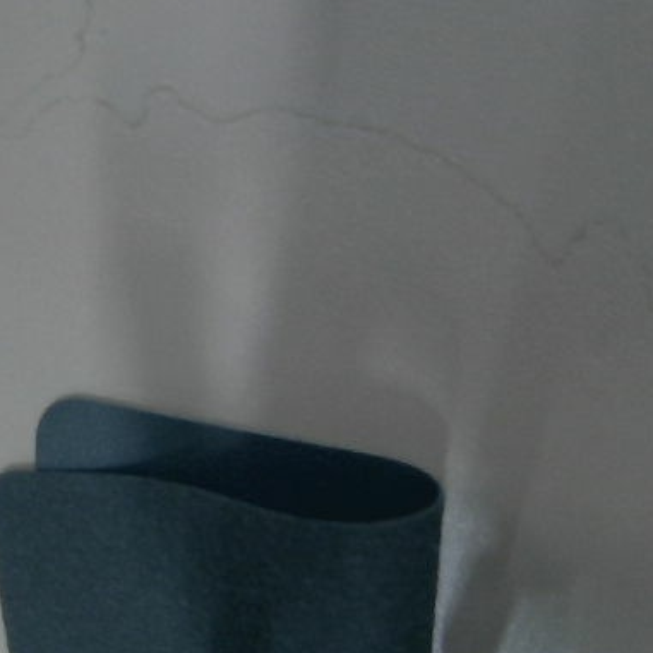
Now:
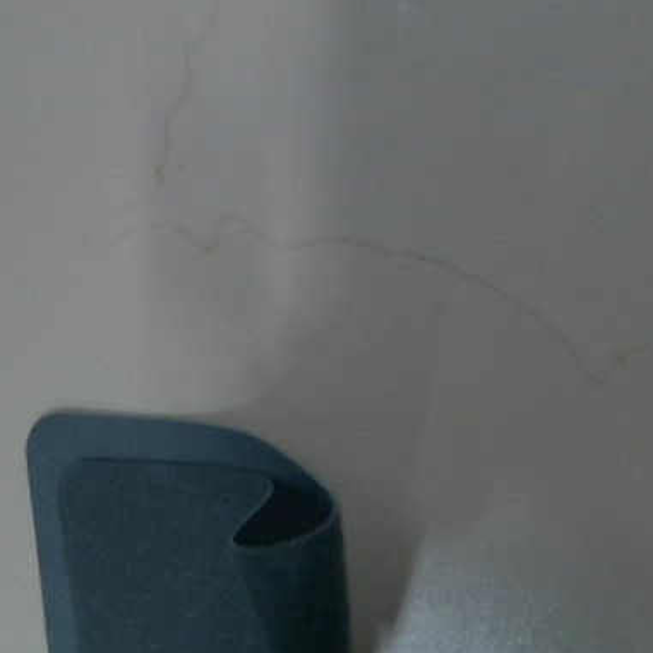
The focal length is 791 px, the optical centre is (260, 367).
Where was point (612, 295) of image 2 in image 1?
[570, 163]
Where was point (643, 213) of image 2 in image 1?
[604, 69]
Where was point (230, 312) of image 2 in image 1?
[160, 196]
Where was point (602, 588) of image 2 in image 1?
[558, 488]
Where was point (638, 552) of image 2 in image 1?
[596, 447]
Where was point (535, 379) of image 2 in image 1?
[488, 260]
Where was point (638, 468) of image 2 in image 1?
[597, 355]
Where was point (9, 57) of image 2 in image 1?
out of view
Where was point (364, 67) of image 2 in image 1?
out of view
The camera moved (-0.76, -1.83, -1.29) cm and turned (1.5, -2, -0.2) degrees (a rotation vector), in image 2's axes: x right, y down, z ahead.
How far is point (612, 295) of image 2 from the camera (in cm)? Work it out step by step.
Same point in image 1: (570, 163)
Lens distortion: small
Corrected for the turn = (570, 163) rotated by (-1.5, 2, 0.2) degrees = (601, 183)
Disparity in y = 183 - 295 = -112 px
Pixels from centre = 183 - 367 = -184 px
Depth = (focal length · move down - pixels from centre · move ahead) / disparity = (791 · (-1.83) - (-184) · (-1.29)) / (-112) = (-1447.53 - 237.36) / (-112) = -1684.89 / (-112) = 15.0 cm
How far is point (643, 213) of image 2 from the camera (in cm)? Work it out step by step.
Same point in image 1: (604, 69)
Lens distortion: small
Corrected for the turn = (604, 69) rotated by (-1.5, 2, 0.2) degrees = (635, 89)
Disparity in y = 89 - 213 = -124 px
Pixels from centre = 89 - 367 = -278 px
Depth = (focal length · move down - pixels from centre · move ahead) / disparity = (791 · (-1.83) - (-278) · (-1.29)) / (-124) = (-1447.53 - 358.62) / (-124) = -1806.15 / (-124) = 14.6 cm
